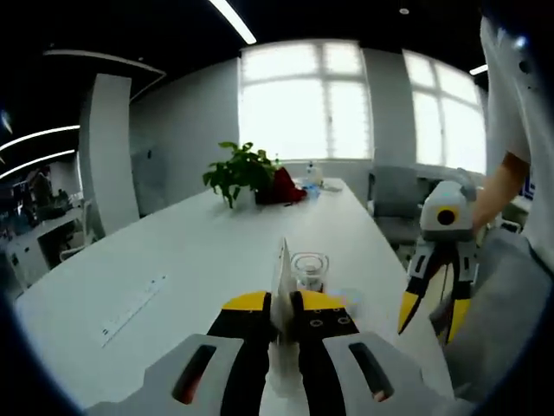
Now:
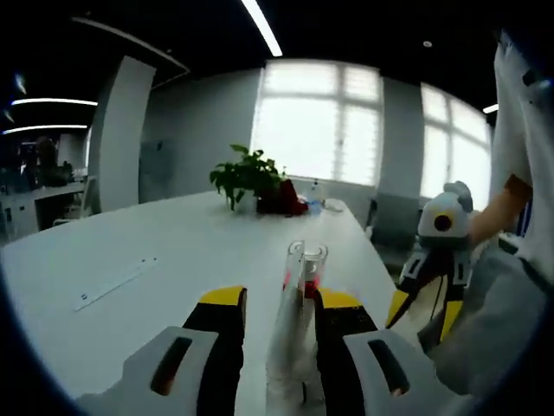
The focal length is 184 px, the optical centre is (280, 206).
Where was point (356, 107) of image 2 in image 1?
[339, 82]
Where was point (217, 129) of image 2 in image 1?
[203, 126]
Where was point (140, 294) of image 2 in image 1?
[157, 316]
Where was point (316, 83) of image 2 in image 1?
[295, 64]
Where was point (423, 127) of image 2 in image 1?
[411, 94]
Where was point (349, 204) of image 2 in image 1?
[347, 181]
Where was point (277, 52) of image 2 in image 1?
[251, 40]
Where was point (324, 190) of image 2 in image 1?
[320, 170]
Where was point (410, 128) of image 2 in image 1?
[398, 96]
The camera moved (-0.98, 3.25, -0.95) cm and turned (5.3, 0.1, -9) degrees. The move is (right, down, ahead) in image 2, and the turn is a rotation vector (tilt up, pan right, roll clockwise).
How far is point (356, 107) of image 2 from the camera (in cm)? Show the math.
Match in image 1: (339, 82)
Lens distortion: too large to triangulate
Depth by eye ≈ 210.5 cm
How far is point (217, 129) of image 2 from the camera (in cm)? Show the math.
Match in image 1: (203, 126)
Lens distortion: too large to triangulate
Depth by eye ≈ 246.4 cm
